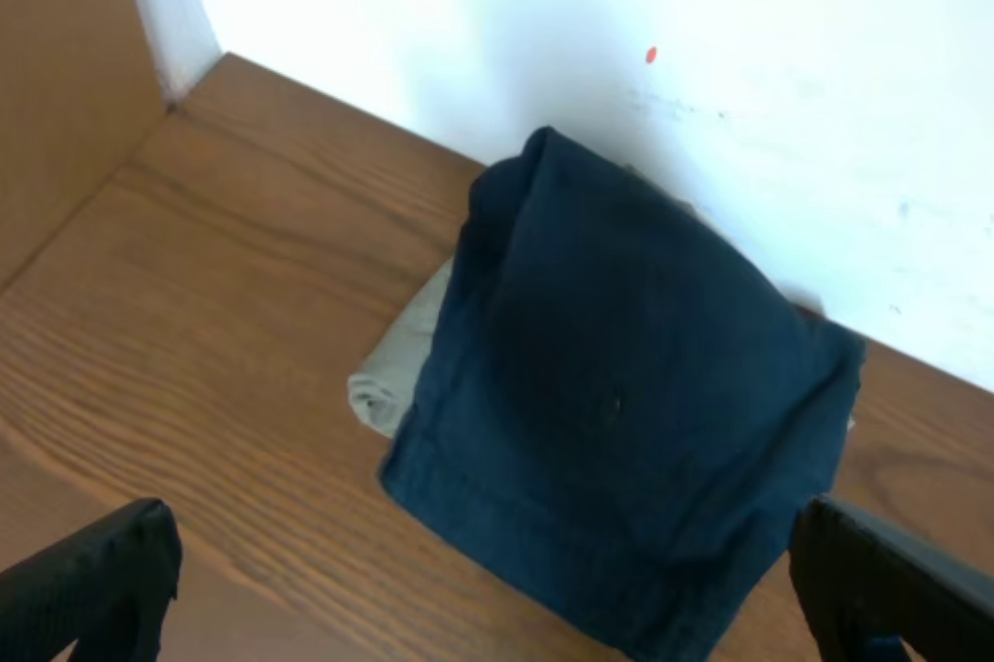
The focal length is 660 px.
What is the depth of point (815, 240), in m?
0.441
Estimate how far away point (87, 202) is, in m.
0.506
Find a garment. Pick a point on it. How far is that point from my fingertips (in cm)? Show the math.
Where the fingertips would meet: at (480, 532), depth ≈ 9.5 cm
Garment: at (618, 441), depth ≈ 38.0 cm
Ahead = object depth − fingertip depth = 38.0 − 9.5 = 28.5 cm
Right of the fingertips ≈ 7.7 cm
Down from the fingertips ≈ 4.8 cm
Total distance = √(ahead² + right² + down²) = √(28.5² + 7.7² + 4.8²) = 29.9 cm
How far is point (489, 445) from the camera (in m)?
0.380
